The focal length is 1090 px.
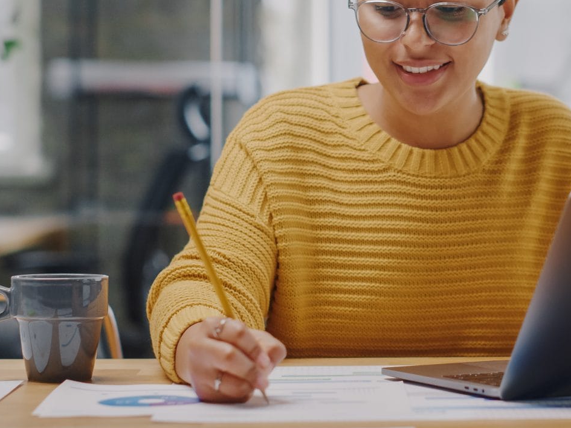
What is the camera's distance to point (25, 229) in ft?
10.2

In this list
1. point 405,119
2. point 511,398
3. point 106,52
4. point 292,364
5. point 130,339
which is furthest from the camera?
point 106,52

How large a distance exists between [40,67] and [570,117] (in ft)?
6.97

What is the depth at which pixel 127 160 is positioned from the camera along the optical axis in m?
3.16

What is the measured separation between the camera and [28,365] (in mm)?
1131

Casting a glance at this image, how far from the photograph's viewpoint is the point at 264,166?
4.52 feet

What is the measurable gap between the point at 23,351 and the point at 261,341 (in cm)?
27

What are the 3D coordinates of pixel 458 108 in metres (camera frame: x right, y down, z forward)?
(0.22, -0.14, 1.40)

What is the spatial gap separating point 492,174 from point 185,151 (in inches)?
67.8

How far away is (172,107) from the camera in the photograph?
10.4 feet

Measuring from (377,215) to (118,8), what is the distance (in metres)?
2.02

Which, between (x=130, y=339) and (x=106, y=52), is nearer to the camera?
(x=130, y=339)

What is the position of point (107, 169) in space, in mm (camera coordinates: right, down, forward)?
(-484, -126, 3153)

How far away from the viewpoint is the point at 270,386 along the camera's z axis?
1.06 meters

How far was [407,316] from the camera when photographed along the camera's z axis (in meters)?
1.34

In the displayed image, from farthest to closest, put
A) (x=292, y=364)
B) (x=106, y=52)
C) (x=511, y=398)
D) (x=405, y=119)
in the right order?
(x=106, y=52), (x=405, y=119), (x=292, y=364), (x=511, y=398)

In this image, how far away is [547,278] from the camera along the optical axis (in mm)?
871

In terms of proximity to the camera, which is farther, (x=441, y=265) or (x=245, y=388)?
(x=441, y=265)

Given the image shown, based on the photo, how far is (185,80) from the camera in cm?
315

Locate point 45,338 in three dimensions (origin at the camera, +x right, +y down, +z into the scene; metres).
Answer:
(-0.23, 0.12, 1.11)

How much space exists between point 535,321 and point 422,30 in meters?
0.49

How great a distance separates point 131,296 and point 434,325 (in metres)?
1.76
